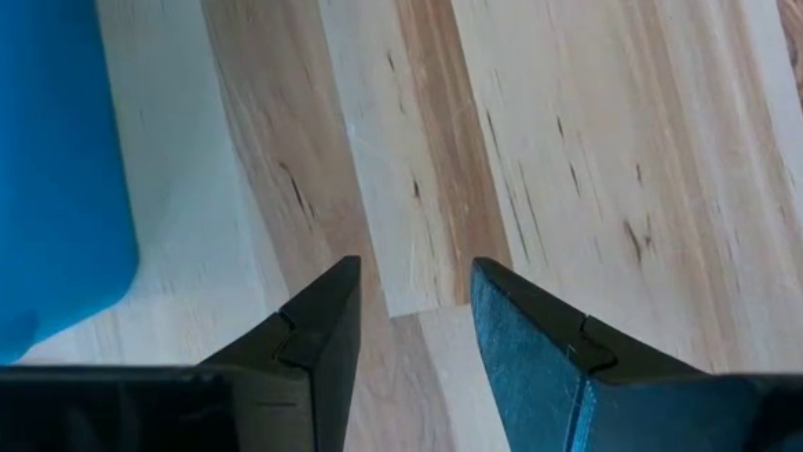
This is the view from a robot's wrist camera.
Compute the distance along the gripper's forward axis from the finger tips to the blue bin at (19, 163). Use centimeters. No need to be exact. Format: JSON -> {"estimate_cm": 3}
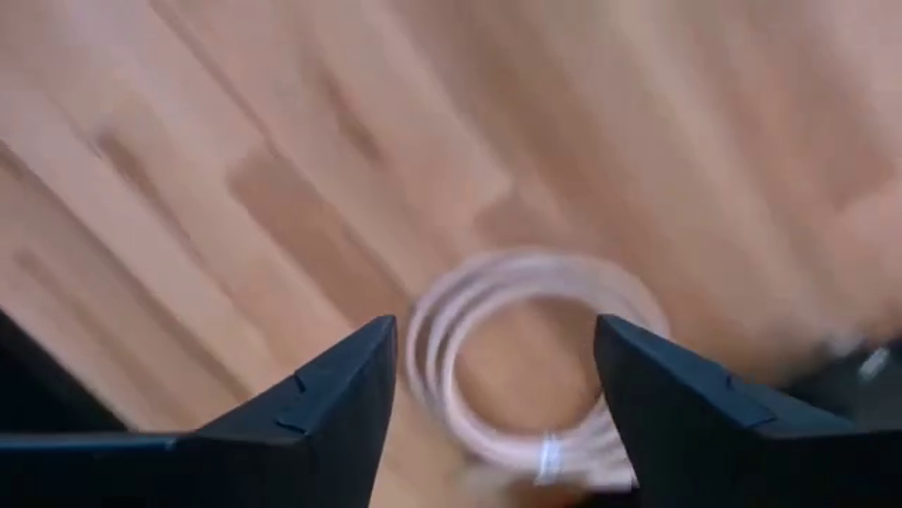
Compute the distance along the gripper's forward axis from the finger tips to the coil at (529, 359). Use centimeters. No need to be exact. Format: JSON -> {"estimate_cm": 15}
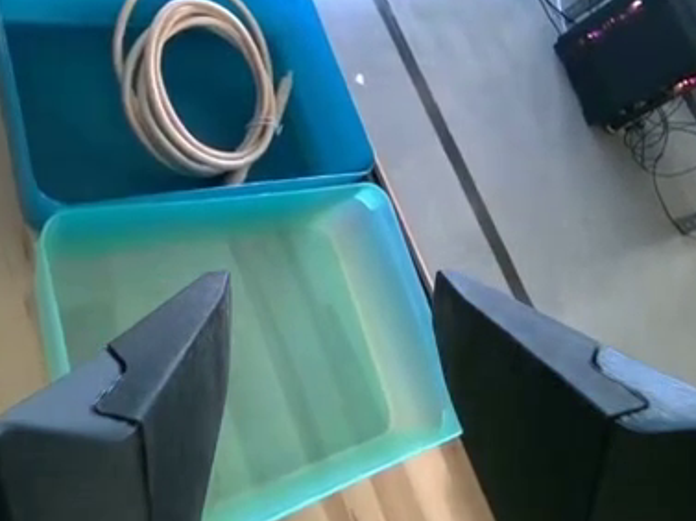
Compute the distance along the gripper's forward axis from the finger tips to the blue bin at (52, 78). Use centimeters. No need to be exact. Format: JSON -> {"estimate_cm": 33}
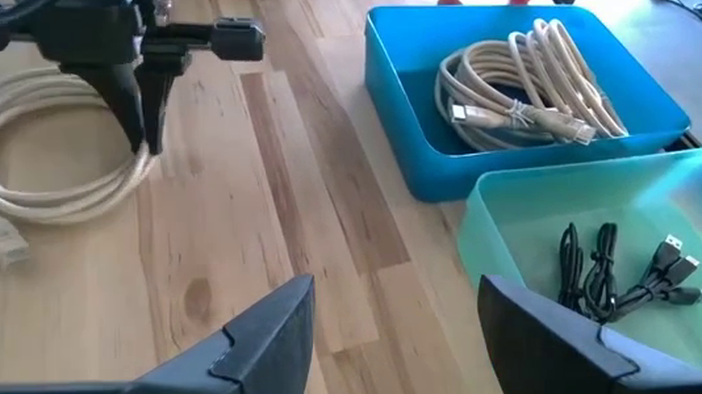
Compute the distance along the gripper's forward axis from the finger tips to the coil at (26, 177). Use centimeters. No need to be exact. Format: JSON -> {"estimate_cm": 21}
